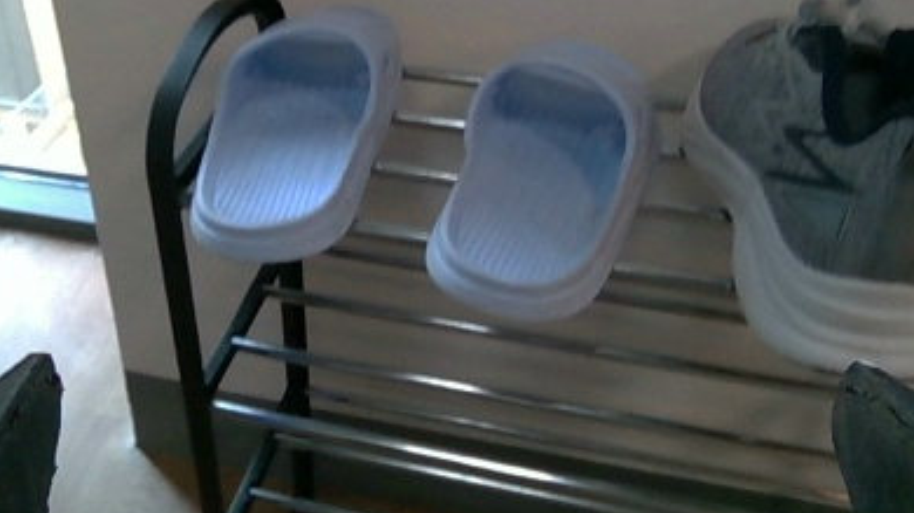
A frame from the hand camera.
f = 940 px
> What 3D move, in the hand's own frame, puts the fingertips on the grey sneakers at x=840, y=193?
18.4 centimetres right, then 12.7 centimetres down, then 25.2 centimetres forward.
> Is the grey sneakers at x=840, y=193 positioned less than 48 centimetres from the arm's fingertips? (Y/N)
Y.
